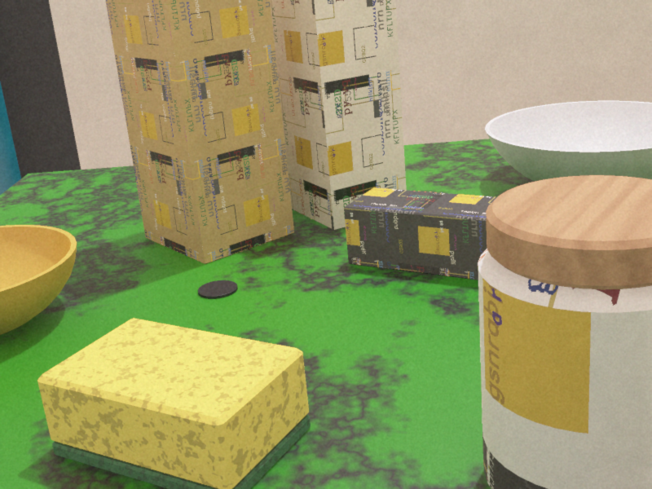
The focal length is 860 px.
Distance, the bowl at <576, 134> to the coin at <218, 289> in millimeters? A rough figure will do. 344
Does point <637, 477> lie farther from the camera than the bowl at <576, 134>? Write 1 for yes and 0 for no. 0
how far the sponge at <177, 406> from point <145, 437>
Answer in millimeters. A rough figure will do. 22
What's the distance to the coin at <218, 289> from the camera position in millimeters? A rough figure will do. 502
Which one's nearer, point <124, 263> or the sponge at <177, 406>? sponge at <177, 406>
the camera and point <463, 207> more than 900 millimetres apart? Write 1 for yes and 0 for no. 0
Distance of point <124, 263> relative to point <280, 73> in millimeters? A rough figure will do. 169
Which is nearer in depth, point <268, 68> or point <145, 437>? point <145, 437>
